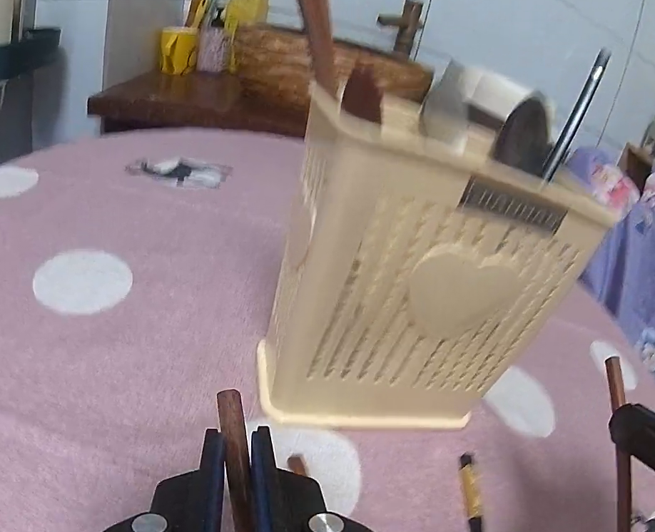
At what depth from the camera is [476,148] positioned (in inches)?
8.46

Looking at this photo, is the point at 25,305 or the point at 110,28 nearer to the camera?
the point at 25,305

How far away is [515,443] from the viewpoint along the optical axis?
25.2 cm

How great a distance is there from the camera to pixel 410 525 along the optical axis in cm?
18.6

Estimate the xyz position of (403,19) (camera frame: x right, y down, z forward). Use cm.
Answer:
(19.6, -55.8, 87.3)

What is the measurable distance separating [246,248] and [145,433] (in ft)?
0.60

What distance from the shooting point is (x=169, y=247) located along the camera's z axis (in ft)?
1.04

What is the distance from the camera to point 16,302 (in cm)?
22.4

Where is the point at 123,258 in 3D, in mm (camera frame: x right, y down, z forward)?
(-145, -8, 289)

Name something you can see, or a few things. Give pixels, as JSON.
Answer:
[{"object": "gold band", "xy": [471, 493]}]

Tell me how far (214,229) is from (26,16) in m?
0.65

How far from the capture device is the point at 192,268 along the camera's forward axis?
11.89 inches

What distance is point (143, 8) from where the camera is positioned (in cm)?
73.2

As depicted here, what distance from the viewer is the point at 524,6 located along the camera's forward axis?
90.5 cm

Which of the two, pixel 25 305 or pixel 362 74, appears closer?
pixel 362 74

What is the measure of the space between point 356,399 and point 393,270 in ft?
0.27

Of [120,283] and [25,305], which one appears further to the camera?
[120,283]

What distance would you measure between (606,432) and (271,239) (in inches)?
12.89
